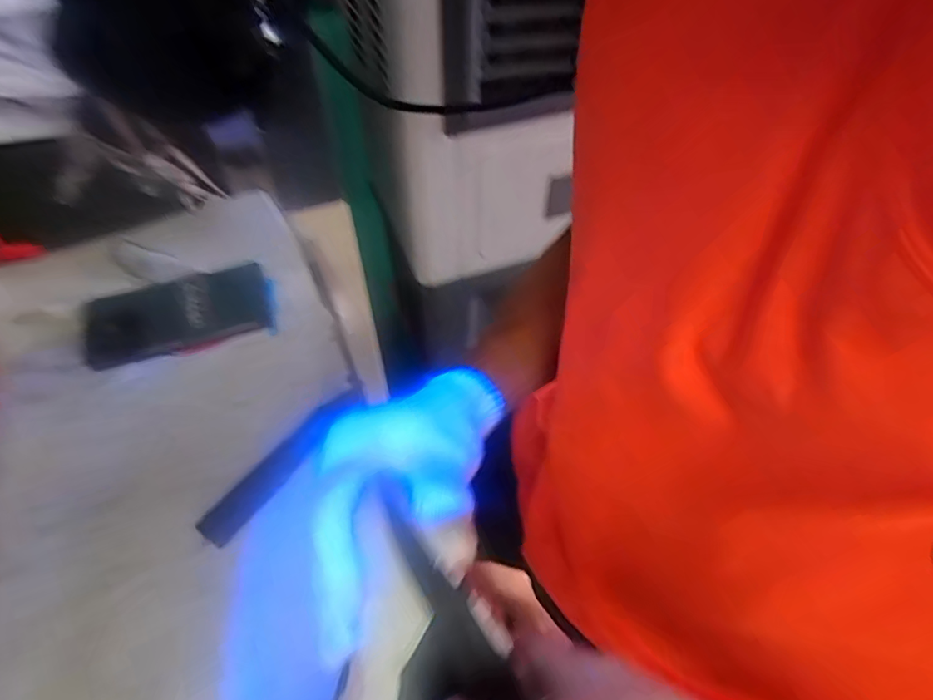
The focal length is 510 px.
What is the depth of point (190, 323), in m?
0.485
